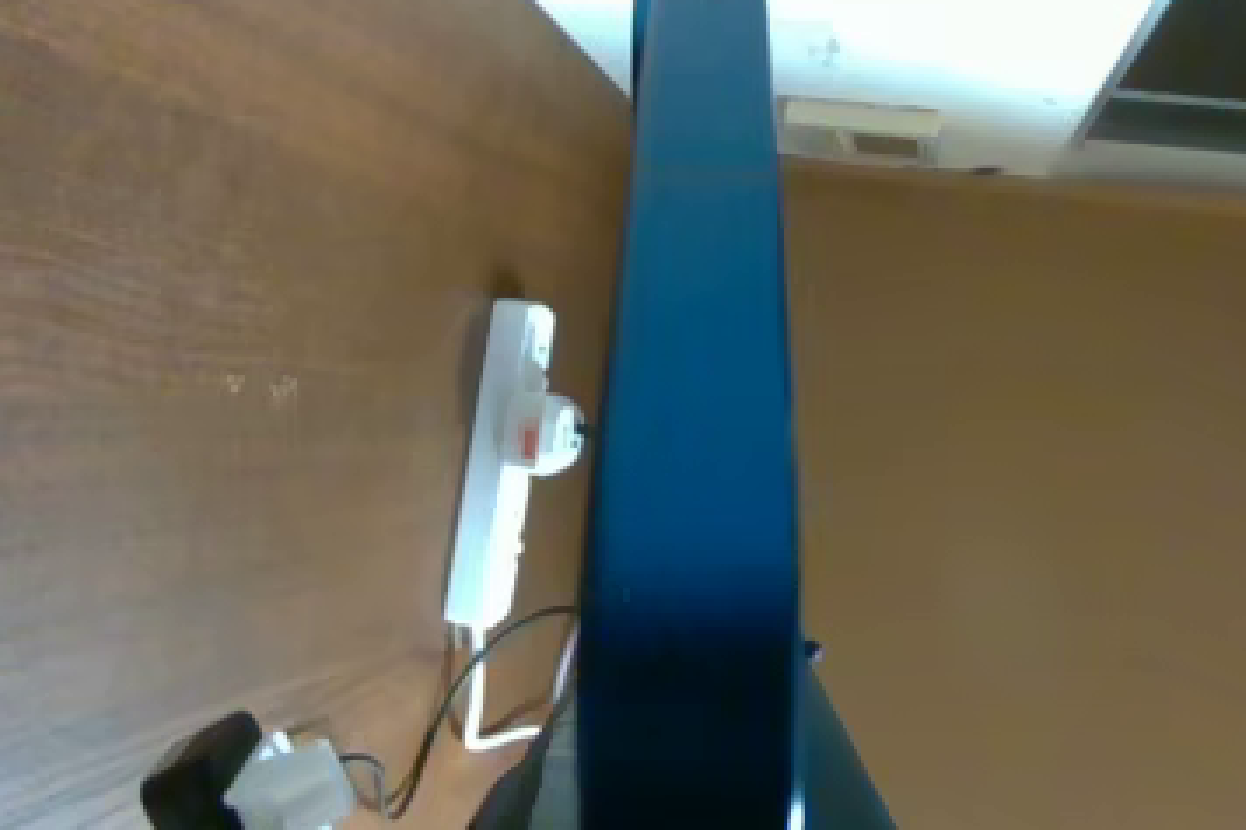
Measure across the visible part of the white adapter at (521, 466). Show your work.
Real size ≈ 20.7 cm
Endpoints: (496, 622), (548, 308)
Size in pixels = √((548 - 496)² + (622 - 308)²) = 318 px
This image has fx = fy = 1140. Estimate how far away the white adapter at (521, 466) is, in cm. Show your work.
Distance from the camera = focal length · real size / size in pixels = 1140 · 20.7 / 318 = 74.2 cm
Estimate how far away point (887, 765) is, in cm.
102.1
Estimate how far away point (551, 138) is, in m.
0.79
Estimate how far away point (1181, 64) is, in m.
0.87
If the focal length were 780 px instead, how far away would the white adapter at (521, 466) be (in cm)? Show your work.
Distance from the camera = focal length · real size / size in pixels = 780 · 20.7 / 318 = 50.8 cm
